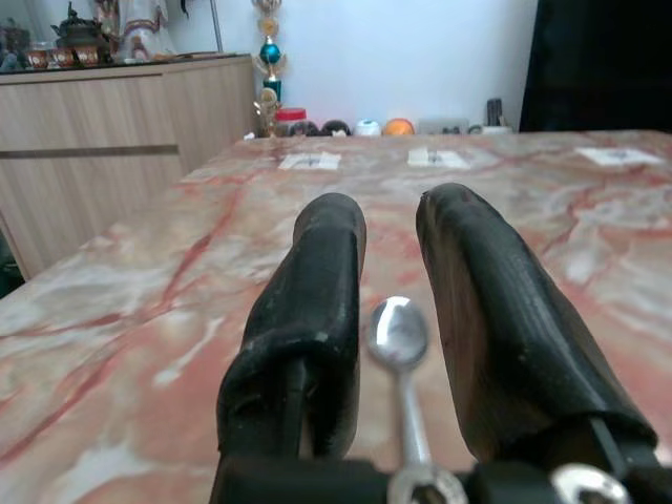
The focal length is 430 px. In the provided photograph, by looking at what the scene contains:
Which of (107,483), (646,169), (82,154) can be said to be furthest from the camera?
(82,154)

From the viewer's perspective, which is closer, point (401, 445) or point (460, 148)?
point (401, 445)

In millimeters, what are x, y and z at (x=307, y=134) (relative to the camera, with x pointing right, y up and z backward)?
(-86, 346, -1274)

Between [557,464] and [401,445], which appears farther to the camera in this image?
[401,445]

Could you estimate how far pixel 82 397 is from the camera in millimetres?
249

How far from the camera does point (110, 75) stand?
853 millimetres

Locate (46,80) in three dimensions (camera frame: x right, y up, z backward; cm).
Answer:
(-60.5, 35.4, -87.4)

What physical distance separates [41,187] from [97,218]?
0.475 ft

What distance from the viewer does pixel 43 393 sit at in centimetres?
25.3

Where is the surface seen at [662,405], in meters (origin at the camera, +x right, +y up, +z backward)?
(0.174, -0.083, -0.222)

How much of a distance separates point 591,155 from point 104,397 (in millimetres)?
745

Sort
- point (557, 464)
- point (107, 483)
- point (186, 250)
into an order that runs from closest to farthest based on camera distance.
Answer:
point (557, 464) < point (107, 483) < point (186, 250)

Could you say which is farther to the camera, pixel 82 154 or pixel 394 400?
pixel 82 154

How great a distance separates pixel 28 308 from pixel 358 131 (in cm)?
109.2

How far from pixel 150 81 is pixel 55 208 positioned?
43.2 centimetres

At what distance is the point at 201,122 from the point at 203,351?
822 millimetres

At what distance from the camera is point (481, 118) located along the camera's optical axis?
4.366 feet

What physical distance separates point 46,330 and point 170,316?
90 mm

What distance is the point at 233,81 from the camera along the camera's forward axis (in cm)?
115.4

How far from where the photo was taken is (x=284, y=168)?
2.251ft

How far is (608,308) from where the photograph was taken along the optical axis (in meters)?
0.300

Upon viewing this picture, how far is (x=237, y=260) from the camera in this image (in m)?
0.395

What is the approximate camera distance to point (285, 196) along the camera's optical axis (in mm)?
556
